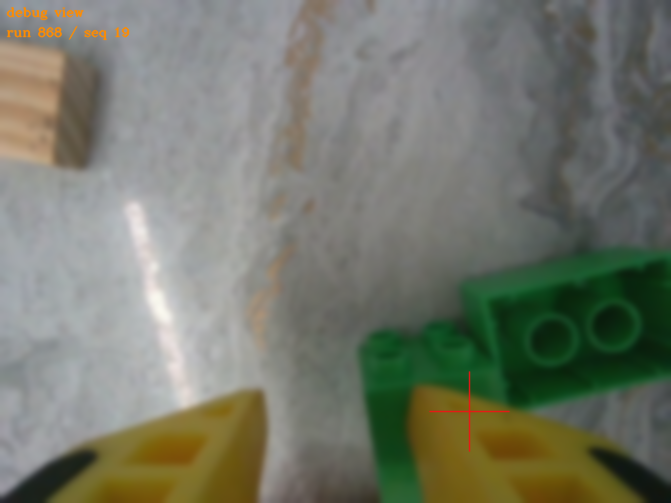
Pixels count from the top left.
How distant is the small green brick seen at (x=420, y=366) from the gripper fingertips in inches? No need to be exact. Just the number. 1
